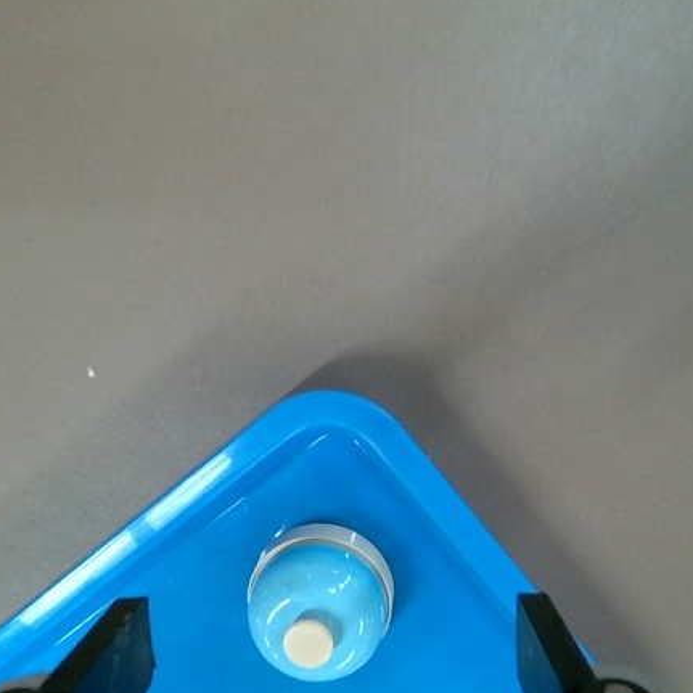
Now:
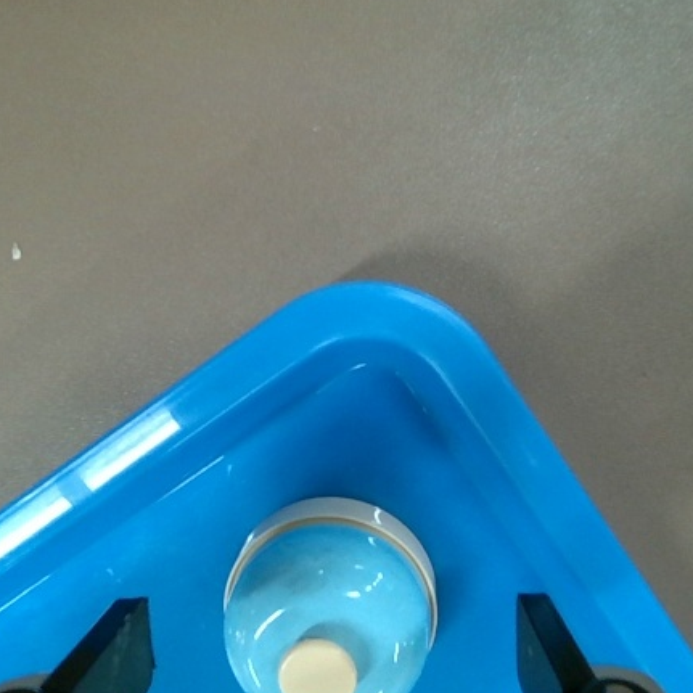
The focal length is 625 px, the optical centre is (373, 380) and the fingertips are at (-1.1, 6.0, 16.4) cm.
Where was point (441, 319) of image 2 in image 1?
[373, 411]
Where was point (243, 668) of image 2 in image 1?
[261, 641]
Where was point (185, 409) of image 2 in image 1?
[213, 473]
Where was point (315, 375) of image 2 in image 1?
[297, 445]
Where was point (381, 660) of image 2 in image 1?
[351, 631]
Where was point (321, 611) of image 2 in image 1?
[309, 602]
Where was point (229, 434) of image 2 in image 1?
[243, 485]
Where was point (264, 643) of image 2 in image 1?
[273, 625]
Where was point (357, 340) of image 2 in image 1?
[320, 426]
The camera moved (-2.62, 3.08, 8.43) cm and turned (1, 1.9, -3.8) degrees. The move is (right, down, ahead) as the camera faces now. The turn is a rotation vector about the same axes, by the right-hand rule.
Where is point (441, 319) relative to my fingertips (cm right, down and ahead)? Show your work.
Same point in image 1: (373, 411)
Lens distortion: small
With the camera's turn undone = (373, 411) rotated by (-1, -1.9, 3.8) degrees = (350, 421)
Parallax in y = 421 − 319 = 102 px
Pixels from centre = 421 − 380 = 41 px
Depth = (focal length × move down − pixels from centre × move ahead) / parallax = (625 × 3.08 − 41 × 8.43) / 102 = (1925 − 345.63) / 102 = 1579.37 / 102 = 15.5 cm
Right of the camera = (x − centre x) × depth / focal length = (441 − 373) × 15.5 / 625 = 1.7 cm
Down from the camera = (y − centre y) × depth / focal length = (319 − 380) × 15.5 / 625 = -1.5 cm
Offset = (right, down, depth) − fingertips = (1.7, -1.5, 15.5) − (-1.1, 6.0, 16.4) = (2.8, -7.5, -0.9) cm
If I closed now, would that point be between the fingertips? no
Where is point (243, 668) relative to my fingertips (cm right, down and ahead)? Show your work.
Same point in image 1: (261, 641)
Lens distortion: small
With the camera's turn undone = (261, 641) rotated by (-1, -1.9, 3.8) degrees = (221, 647)
Parallax in x = 221 − 243 = -22 px
Pixels from centre = 221 − 373 = -152 px
Depth = (focal length × move right − pixels from centre × move ahead) / parallax = (625 × (-2.62) − (-152) × 8.43) / (-22) = (-1637.5 − (-1281.36)) / (-22) = -356.14 / (-22) = 16.2 cm
Right of the camera = (x − centre x) × depth / focal length = (243 − 373) × 16.2 / 625 = -3.4 cm
Down from the camera = (y − centre y) × depth / focal length = (668 − 380) × 16.2 / 625 = 7.5 cm
Offset = (right, down, depth) − fingertips = (-3.4, 7.5, 16.2) − (-1.1, 6.0, 16.4) = (-2.3, 1.5, -0.2) cm
If I closed now, would that point be between the fingertips? maybe
